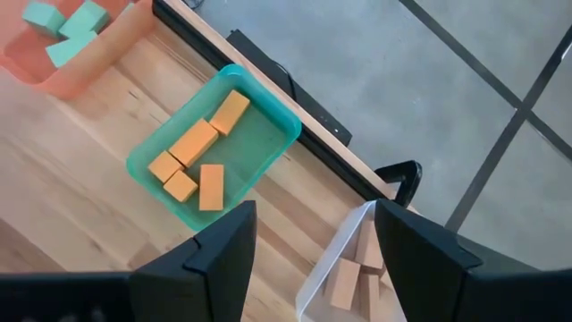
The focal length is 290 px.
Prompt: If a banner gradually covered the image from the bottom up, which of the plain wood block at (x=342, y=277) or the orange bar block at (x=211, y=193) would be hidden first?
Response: The plain wood block.

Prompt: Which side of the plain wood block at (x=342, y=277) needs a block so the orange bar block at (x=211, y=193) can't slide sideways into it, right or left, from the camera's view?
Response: Left.

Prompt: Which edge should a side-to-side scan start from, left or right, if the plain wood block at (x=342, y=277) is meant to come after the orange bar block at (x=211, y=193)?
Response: Left.

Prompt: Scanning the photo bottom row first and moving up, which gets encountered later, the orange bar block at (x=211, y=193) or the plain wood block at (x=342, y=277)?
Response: The orange bar block.

